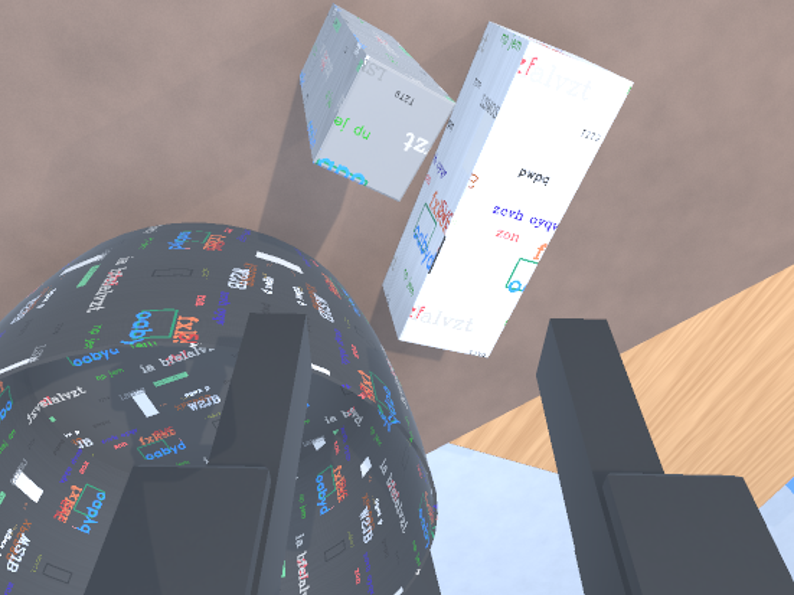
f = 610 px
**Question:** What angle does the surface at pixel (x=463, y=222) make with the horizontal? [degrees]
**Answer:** 0 degrees.

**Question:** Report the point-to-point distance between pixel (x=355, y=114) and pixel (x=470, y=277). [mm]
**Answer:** 135 mm.

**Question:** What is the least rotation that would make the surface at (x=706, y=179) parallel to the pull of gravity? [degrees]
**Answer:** 90 degrees.

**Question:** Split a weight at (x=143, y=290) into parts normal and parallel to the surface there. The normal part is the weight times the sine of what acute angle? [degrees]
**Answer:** 4 degrees.

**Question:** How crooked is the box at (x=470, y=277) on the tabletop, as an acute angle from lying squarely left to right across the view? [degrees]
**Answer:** 69 degrees.

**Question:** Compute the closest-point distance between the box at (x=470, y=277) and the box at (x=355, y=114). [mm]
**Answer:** 42 mm.

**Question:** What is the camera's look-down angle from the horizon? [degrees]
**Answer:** 56 degrees.

